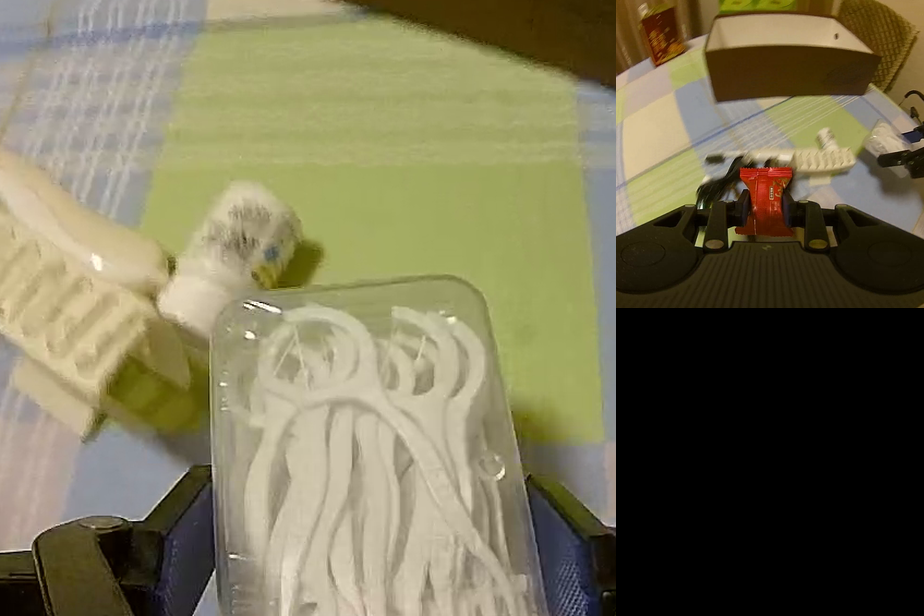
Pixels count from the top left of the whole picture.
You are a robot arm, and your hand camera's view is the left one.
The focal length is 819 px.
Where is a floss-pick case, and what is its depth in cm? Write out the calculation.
Location: (375, 499)
Edge pixels: (215, 509), (525, 490)
Apparent span = sqrt((525 - 215)^2 + (509 - 490)^2) = 311 px
Physical span ≈ 4.5 cm
Distance from the camera = focal length * physical span / apparent span = 819 * 4.5 / 311 = 11.9 cm
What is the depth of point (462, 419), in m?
0.117
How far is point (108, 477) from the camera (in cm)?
22.1
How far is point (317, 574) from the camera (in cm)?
10.6
